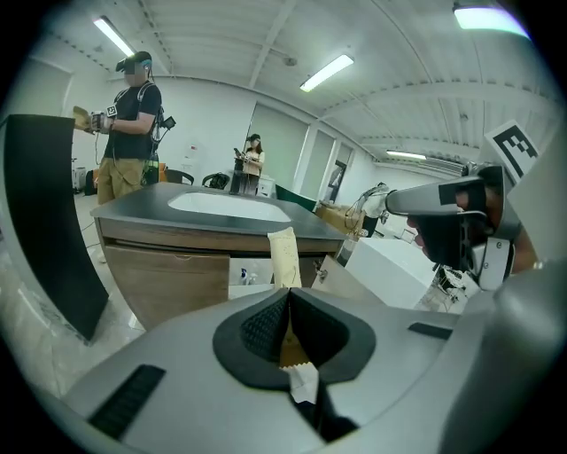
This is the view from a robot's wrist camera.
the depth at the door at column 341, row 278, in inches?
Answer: 17 in
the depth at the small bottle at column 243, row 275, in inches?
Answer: 39 in
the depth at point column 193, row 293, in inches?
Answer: 14 in
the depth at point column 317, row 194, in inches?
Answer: 164 in
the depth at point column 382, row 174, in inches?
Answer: 166 in
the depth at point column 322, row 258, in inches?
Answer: 20 in
